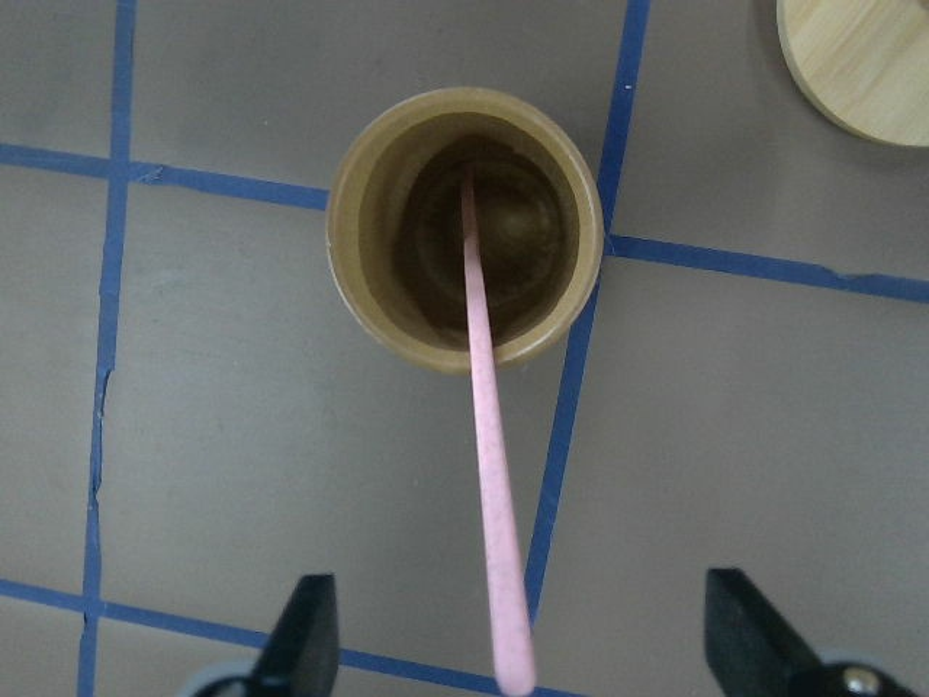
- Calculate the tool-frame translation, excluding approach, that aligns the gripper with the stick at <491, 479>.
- Go 6 millimeters to the left and 25 millimeters up.
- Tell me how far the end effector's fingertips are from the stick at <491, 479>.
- 27 millimeters away.
